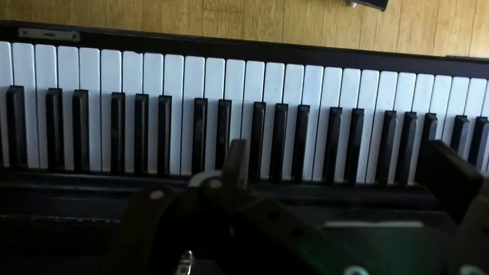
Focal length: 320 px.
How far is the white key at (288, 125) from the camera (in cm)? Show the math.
Physical span ≈ 14.5 cm
Endpoints: (283, 179), (295, 64)
Span in the image = √((295 − 283)² + (179 − 64)²) = 116 px
Distance from the camera = focal length × physical span / span in the image = 320 × 14.5 / 116 = 40.0 cm
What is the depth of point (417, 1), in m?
1.14
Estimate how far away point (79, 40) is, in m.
0.38
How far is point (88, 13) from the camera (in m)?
1.04
